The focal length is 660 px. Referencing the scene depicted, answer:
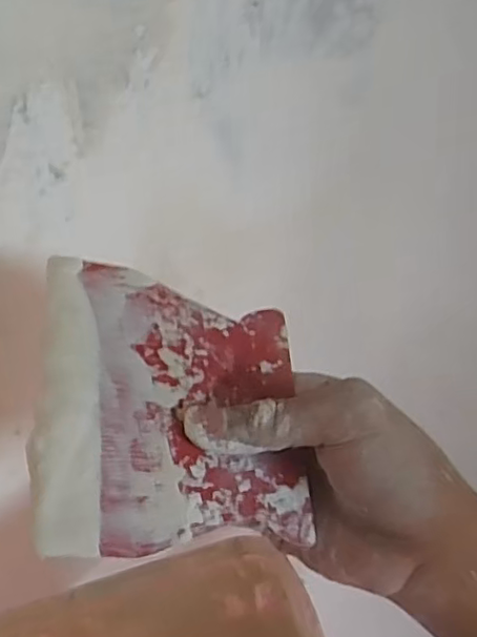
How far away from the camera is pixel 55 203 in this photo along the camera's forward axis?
326mm

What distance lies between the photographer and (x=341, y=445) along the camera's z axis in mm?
236

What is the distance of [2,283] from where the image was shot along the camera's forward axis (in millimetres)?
314

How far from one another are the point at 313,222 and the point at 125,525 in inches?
12.57

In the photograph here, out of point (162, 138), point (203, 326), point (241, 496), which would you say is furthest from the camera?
point (162, 138)

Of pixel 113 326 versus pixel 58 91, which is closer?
pixel 113 326

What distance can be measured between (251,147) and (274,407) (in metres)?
0.212

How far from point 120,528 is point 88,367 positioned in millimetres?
64

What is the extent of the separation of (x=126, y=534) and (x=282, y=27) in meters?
0.300

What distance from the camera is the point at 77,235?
338mm

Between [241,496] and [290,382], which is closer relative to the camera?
[241,496]

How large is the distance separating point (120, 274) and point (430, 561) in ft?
0.544

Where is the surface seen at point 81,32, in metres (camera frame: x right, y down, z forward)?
(-0.074, -0.128, 0.313)

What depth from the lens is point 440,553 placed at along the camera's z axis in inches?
9.51

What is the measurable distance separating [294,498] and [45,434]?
0.325 feet

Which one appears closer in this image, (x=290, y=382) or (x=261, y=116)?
(x=290, y=382)

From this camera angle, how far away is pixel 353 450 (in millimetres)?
234

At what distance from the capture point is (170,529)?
0.732ft

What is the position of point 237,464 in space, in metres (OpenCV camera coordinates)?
(-0.001, 0.057, 0.251)

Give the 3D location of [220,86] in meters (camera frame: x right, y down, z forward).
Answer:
(-0.013, -0.122, 0.379)

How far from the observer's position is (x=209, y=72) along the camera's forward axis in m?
0.370

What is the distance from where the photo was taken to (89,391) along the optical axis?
24.2 cm

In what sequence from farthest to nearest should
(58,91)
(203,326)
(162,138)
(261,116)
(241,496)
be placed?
(261,116)
(162,138)
(58,91)
(203,326)
(241,496)
